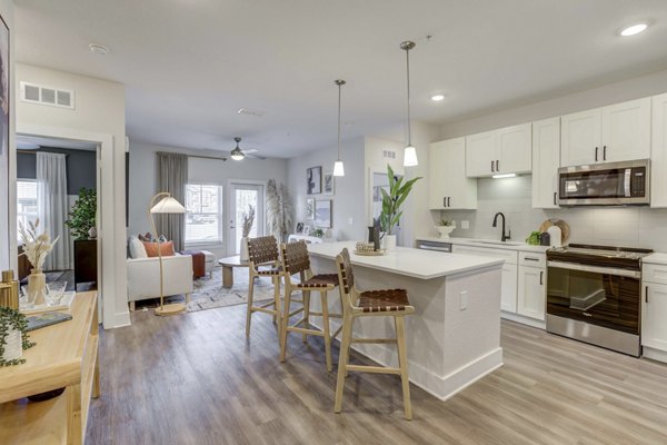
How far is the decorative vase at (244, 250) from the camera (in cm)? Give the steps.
Endpoints: (244, 237), (244, 261)
Physical size ~ 39.7 cm
Size in the image = 261 - 237 = 24 px
Focal length ~ 330 px
Distance from the camera = focal length * physical size / size in the image = 330 * 39.7 / 24 = 545.9 cm
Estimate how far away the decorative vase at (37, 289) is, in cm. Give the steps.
Endpoints: (36, 269), (36, 305)
Physical size ~ 20.2 cm
Size in the image = 305 - 269 = 36 px
Distance from the camera = focal length * physical size / size in the image = 330 * 20.2 / 36 = 185.2 cm
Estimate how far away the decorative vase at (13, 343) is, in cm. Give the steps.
Endpoints: (11, 328), (10, 361)
Physical size ~ 11.6 cm
Size in the image = sqrt((11 - 10)**2 + (361 - 328)**2) = 33 px
Distance from the camera = focal length * physical size / size in the image = 330 * 11.6 / 33 = 116.0 cm
